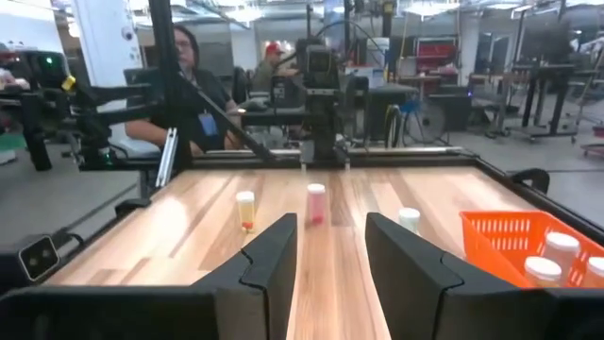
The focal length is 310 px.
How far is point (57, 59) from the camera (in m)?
0.66
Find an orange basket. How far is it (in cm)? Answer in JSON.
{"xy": [504, 234], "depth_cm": 39.8}
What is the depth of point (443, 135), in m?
3.74
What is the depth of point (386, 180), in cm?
67.6
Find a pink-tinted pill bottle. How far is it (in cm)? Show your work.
Location: (315, 188)
Opposite edges: (316, 183), (316, 223)
Size in the image = 223 - 183 = 40 px
Actual size ≈ 6.7 cm
Distance = focal length * actual size / size in the image = 310 * 6.7 / 40 = 51.9 cm
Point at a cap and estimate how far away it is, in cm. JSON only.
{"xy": [561, 241], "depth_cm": 32.0}
